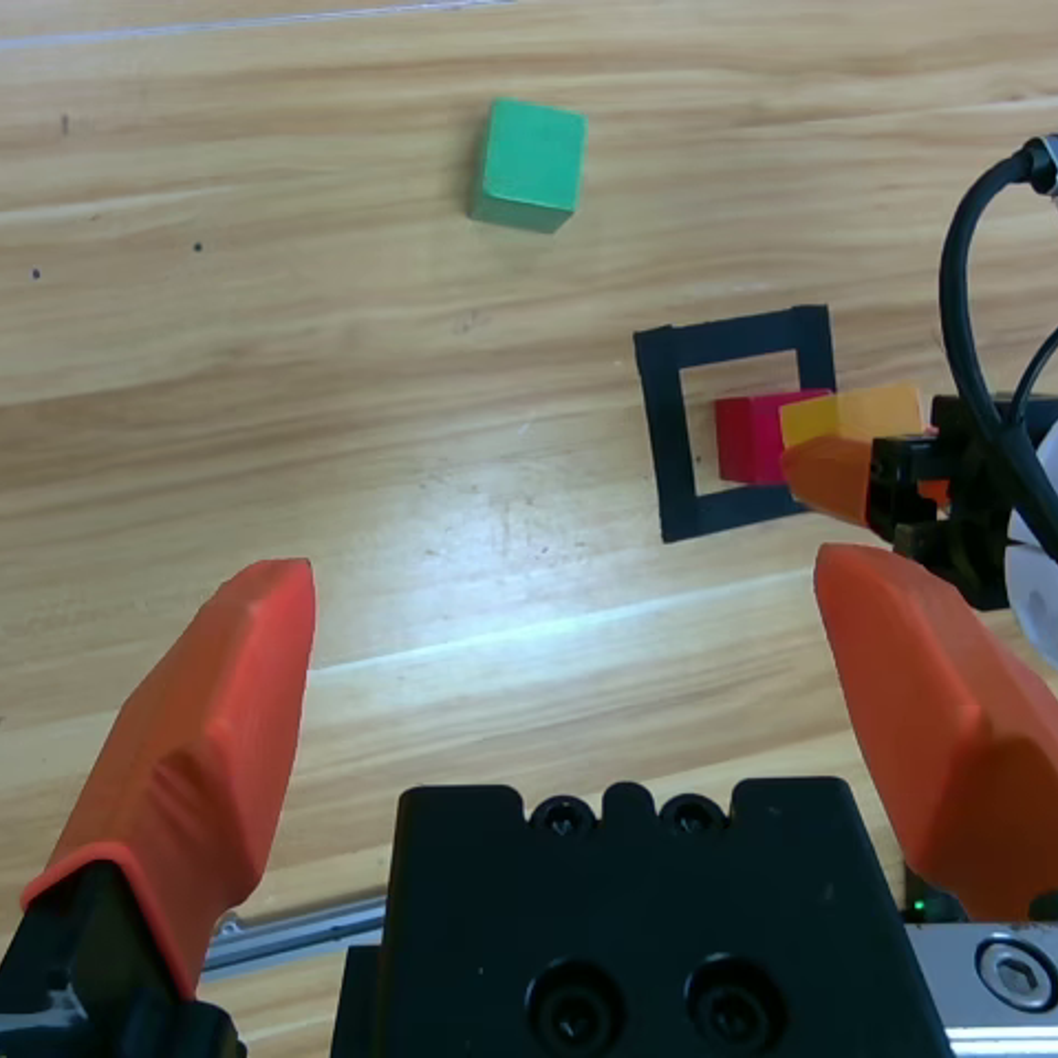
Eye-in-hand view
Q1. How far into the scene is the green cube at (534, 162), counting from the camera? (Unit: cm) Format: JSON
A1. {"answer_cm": 36}

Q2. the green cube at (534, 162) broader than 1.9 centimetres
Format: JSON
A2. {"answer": true}

